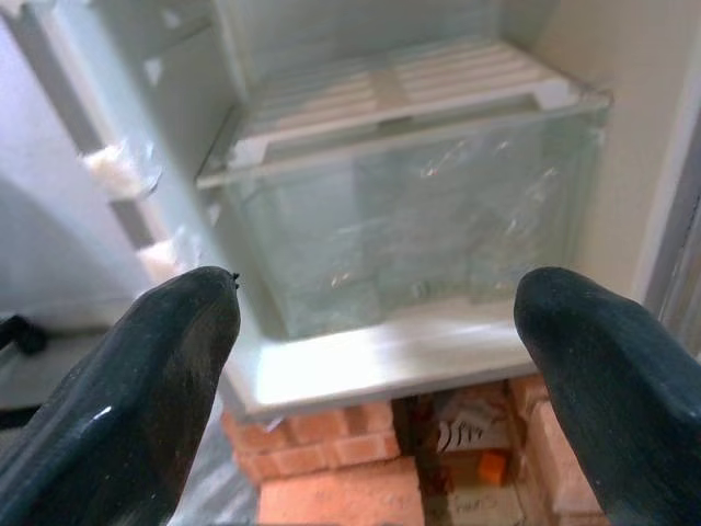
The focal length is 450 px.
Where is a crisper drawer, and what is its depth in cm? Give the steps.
Position in the image: (368, 230)
Endpoints: (255, 253), (586, 190)
Size in the image = sqrt((586 - 255)^2 + (253 - 190)^2) = 337 px
Actual size: about 34.1 cm
Depth = focal length * actual size / size in the image = 450 * 34.1 / 337 = 45.5 cm
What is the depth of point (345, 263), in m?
0.481
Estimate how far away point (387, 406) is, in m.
0.525
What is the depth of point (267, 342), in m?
0.523
